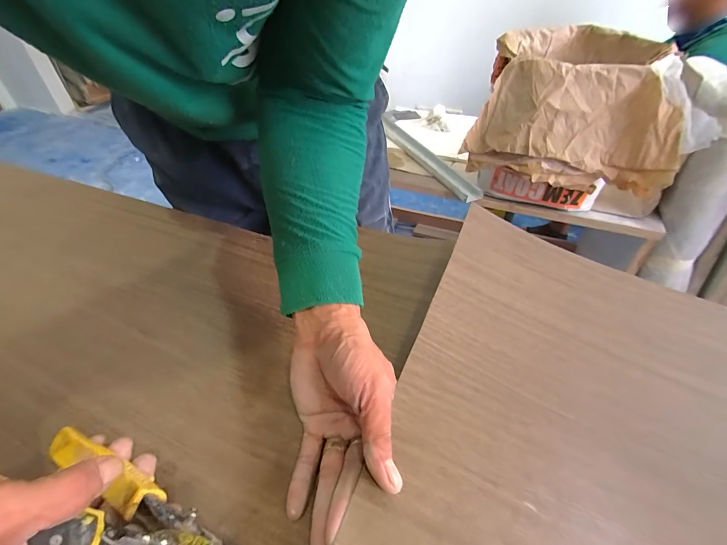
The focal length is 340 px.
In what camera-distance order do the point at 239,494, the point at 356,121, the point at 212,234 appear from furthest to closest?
the point at 212,234 → the point at 356,121 → the point at 239,494

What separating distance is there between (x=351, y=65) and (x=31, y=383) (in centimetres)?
45.1

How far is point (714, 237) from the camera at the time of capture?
2.479 ft

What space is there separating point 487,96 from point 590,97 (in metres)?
1.177

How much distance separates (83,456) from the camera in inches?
10.19

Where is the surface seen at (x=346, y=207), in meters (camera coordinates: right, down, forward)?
(-0.016, -0.062, 0.328)

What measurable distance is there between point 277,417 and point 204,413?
73 mm

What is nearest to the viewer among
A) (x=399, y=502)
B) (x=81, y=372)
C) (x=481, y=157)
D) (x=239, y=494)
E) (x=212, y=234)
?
(x=399, y=502)

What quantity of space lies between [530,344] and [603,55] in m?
0.690

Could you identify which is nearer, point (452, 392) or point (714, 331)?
point (452, 392)

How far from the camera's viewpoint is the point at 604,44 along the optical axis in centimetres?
69.3

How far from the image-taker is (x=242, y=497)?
0.918ft

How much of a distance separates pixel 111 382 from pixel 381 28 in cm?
42.7

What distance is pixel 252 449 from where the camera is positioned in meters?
0.308

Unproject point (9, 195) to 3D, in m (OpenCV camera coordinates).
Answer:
(-0.737, -0.160, 0.712)

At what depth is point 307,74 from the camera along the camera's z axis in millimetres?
289

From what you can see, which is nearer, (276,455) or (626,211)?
(276,455)

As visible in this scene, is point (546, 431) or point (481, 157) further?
point (481, 157)

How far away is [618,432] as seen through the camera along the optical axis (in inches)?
12.08

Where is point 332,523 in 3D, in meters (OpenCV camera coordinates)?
(-0.021, 0.174, 0.236)

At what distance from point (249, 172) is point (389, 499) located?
1.592 feet

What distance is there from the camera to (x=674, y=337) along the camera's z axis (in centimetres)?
38.7

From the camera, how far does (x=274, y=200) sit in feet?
1.105
